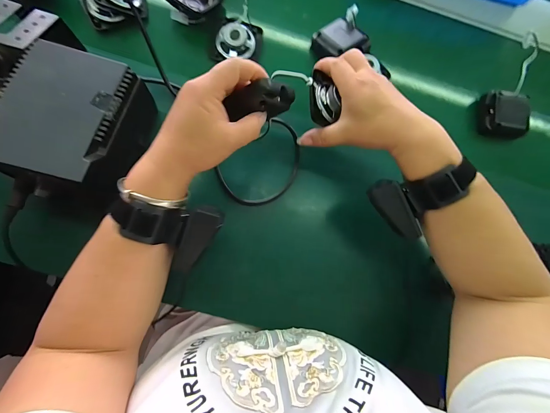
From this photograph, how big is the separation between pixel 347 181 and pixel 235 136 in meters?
0.222

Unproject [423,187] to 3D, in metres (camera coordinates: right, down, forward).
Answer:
(0.149, -0.020, 0.270)

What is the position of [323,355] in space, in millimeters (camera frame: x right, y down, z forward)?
(47, 143, 257)

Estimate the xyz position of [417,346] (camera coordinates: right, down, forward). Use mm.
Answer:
(172, 168, 323)

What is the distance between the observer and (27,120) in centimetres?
25.5

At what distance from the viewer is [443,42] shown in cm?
71.7

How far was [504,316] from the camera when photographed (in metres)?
0.250

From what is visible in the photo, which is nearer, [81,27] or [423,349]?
[423,349]

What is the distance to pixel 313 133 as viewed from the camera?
11.97 inches

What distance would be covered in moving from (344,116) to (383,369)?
0.861 feet

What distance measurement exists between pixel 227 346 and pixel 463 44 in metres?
0.870

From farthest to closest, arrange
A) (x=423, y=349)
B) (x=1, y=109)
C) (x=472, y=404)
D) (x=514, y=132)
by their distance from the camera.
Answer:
1. (x=514, y=132)
2. (x=423, y=349)
3. (x=1, y=109)
4. (x=472, y=404)

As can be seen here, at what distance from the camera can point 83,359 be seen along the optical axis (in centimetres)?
22.8

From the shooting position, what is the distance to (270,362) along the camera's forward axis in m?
0.252

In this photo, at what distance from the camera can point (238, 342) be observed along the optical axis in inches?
10.77

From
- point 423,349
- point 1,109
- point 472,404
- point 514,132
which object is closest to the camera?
point 472,404

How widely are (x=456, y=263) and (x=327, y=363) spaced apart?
0.176m

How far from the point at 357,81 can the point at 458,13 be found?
1.411 ft

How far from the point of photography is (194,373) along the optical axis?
0.744 ft

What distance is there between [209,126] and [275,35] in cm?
26.9

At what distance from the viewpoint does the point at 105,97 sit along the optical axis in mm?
271

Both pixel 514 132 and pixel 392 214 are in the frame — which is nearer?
pixel 392 214

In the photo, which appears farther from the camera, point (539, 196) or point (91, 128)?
point (539, 196)
